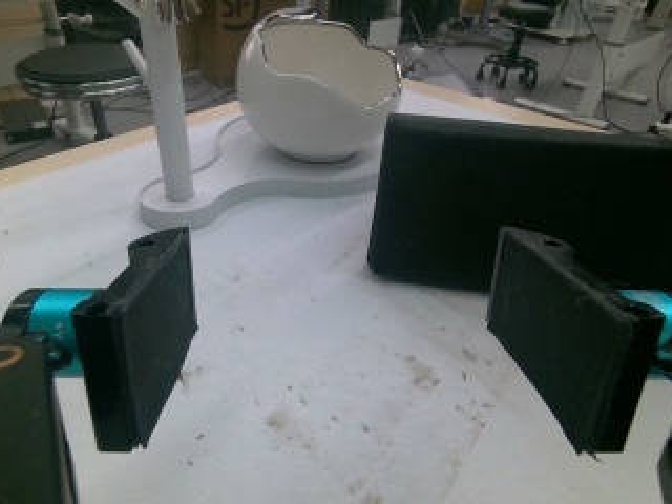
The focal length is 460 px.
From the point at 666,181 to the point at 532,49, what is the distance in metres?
3.786

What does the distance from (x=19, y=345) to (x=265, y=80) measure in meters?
0.292

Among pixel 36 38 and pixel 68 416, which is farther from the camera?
pixel 36 38

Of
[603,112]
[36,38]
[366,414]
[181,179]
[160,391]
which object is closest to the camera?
[160,391]

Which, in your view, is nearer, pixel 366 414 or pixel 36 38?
pixel 366 414

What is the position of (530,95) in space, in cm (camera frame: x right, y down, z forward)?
(113.5, -92.1, 276.1)

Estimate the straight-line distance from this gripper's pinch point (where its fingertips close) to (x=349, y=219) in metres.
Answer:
0.230

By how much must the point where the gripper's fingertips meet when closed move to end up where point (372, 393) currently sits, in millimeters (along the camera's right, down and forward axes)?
(16, 60, 104)

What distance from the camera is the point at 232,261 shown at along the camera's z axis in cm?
28.8

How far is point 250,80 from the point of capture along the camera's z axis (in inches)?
13.16

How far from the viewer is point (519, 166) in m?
0.255

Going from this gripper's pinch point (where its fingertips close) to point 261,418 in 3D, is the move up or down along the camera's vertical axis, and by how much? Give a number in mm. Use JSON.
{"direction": "down", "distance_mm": 67}

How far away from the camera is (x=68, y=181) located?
35.1cm

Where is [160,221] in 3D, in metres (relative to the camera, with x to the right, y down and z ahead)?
(-0.121, -0.021, 0.306)

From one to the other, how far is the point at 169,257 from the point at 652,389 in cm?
25.3

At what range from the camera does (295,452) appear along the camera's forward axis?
0.622 ft

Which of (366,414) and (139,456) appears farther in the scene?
(366,414)

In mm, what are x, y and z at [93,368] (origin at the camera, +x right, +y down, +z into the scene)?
(-39, 19, 70)

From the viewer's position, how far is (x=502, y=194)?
10.29 inches

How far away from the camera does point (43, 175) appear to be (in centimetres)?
35.7

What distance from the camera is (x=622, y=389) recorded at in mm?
74

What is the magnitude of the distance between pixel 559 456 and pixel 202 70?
2803 millimetres

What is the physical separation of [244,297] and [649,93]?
3403 millimetres

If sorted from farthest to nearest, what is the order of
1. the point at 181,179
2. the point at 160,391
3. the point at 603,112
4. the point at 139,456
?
the point at 603,112, the point at 181,179, the point at 139,456, the point at 160,391

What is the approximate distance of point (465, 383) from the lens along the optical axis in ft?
0.750

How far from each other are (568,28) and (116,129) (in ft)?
11.149

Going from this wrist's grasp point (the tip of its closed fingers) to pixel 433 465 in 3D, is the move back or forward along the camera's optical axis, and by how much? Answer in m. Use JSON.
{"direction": "forward", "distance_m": 0.078}
